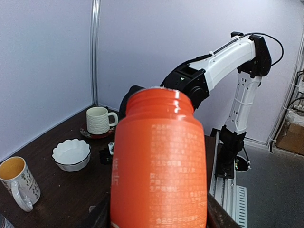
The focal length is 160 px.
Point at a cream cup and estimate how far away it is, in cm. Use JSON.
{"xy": [97, 120], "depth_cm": 60.1}
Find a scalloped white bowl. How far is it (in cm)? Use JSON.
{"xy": [71, 154], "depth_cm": 50.5}
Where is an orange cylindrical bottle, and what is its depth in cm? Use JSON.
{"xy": [159, 161], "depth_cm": 6.4}
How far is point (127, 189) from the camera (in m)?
0.064
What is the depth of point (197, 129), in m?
0.078
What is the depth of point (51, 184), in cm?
38.5
